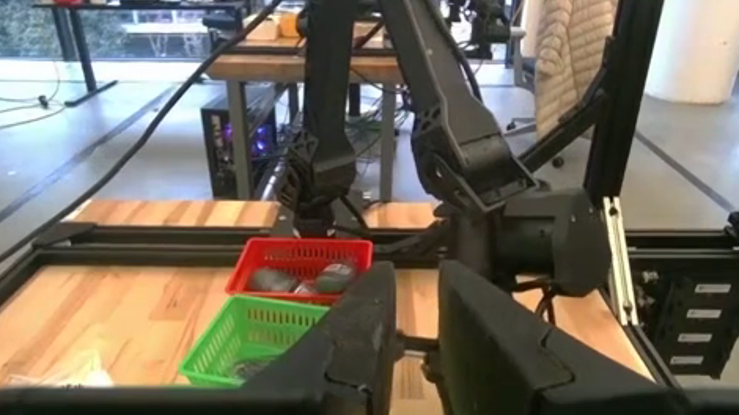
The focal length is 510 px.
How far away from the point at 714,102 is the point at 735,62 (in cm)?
36.4

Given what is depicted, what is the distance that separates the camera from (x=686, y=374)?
75.4cm

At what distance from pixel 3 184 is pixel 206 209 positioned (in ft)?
8.924

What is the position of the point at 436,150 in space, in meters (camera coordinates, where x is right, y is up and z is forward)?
(0.054, 0.046, 0.408)

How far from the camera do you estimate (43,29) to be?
442.1 centimetres

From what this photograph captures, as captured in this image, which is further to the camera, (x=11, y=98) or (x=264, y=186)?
(x=11, y=98)

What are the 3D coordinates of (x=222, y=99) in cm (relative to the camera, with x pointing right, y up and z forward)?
(-78.5, 57.6, 271.4)

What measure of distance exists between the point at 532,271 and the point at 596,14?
8.612ft

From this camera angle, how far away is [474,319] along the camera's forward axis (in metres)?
0.080

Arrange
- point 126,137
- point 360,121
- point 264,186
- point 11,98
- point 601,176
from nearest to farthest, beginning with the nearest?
point 601,176 → point 264,186 → point 360,121 → point 126,137 → point 11,98

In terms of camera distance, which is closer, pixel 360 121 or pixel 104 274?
pixel 104 274

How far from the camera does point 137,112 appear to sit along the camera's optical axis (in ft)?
13.244

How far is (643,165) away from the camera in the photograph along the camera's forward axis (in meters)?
2.998

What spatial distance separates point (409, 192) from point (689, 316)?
1879 millimetres

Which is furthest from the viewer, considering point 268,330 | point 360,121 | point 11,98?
point 11,98

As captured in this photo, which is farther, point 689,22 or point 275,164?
point 689,22

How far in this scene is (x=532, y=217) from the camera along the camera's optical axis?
1.233 feet

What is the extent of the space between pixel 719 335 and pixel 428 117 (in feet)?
1.892

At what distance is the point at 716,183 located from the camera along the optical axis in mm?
2771

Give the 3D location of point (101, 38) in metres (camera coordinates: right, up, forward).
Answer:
(-2.347, 1.481, 4.419)

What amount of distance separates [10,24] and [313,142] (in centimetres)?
515.3

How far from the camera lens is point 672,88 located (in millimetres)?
3970

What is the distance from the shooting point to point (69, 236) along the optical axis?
713mm
